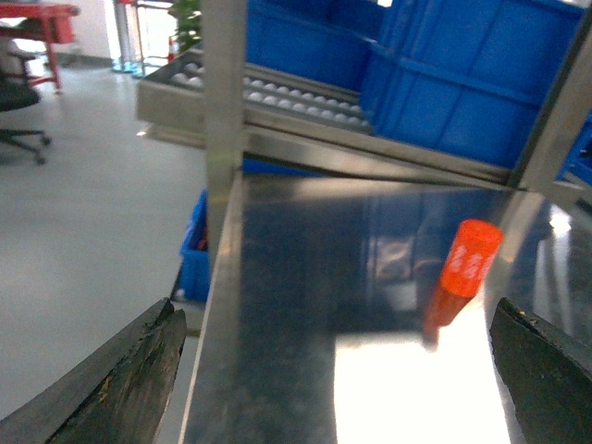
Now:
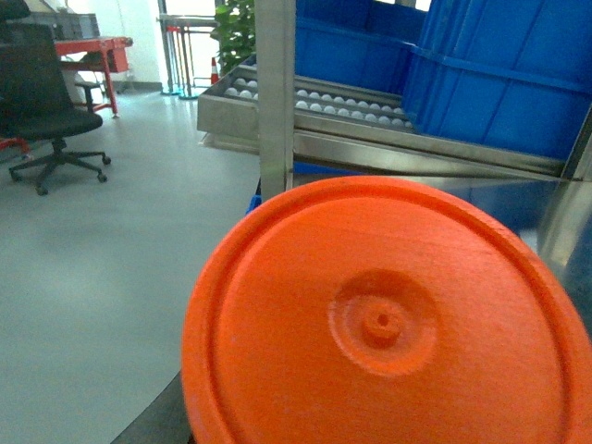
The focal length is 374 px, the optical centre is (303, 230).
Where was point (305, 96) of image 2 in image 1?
[260, 87]
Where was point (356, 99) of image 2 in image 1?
[313, 93]
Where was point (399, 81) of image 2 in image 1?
[357, 78]
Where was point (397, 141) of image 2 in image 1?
[351, 143]
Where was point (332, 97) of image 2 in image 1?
[289, 90]
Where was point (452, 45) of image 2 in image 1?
[410, 47]
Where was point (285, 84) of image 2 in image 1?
[234, 77]
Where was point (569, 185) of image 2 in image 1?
[515, 194]
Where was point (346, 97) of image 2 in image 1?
[303, 91]
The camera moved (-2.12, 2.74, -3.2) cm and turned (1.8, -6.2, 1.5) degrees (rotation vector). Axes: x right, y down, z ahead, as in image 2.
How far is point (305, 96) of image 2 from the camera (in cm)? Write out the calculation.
Match in image 1: (260, 87)
Lens distortion: small
Without the rotation = (260, 87) rotated by (-1.8, 6.2, -1.5) degrees = (297, 102)
Parallax in x = 297 - 305 = -8 px, too small to triangulate
Depth by eye ~ 107.4 cm
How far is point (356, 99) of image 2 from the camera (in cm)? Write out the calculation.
Match in image 1: (313, 93)
Lens distortion: small
Without the rotation = (313, 93) rotated by (-1.8, 6.2, -1.5) degrees = (350, 104)
Parallax in x = 350 - 356 = -6 px, too small to triangulate
Depth by eye ~ 114.7 cm
